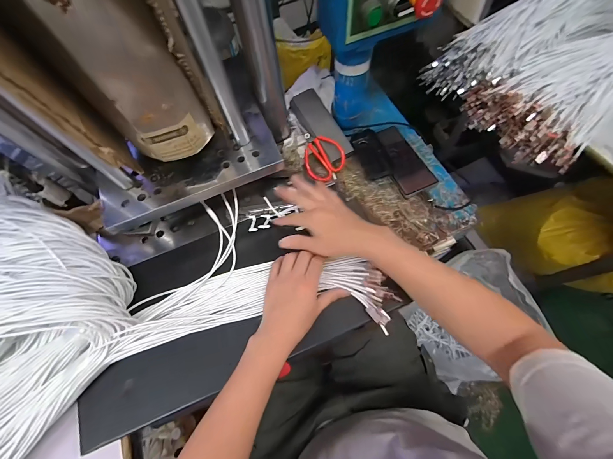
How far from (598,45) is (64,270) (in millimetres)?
1077

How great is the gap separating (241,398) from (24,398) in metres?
0.337

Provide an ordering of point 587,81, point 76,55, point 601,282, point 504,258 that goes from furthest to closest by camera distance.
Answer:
point 601,282
point 504,258
point 587,81
point 76,55

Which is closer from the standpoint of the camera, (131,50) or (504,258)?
(131,50)

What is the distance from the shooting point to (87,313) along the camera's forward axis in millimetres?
369

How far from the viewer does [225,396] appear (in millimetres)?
346

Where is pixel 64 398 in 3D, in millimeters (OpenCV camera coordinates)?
(-354, 248, 395)

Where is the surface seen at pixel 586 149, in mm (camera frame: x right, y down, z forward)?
(603, -173, 581)

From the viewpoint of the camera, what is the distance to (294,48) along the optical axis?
1.059 metres

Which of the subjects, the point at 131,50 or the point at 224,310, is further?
the point at 224,310

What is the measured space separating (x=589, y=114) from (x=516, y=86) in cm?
15.7

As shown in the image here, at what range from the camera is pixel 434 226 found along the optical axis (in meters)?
0.484

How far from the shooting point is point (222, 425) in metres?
0.321

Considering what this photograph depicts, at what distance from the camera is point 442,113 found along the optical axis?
1.518 meters

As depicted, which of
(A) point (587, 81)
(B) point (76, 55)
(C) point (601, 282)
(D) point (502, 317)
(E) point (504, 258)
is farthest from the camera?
(C) point (601, 282)

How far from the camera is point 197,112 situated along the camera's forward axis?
1.191 feet

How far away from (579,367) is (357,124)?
509 mm

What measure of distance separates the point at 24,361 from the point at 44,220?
217mm

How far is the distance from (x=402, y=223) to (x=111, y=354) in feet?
1.689

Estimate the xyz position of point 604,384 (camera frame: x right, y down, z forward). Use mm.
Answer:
(277, 144, 251)

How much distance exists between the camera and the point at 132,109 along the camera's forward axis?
1.025 ft

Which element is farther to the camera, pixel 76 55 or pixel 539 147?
pixel 539 147

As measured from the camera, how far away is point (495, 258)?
2.340 feet
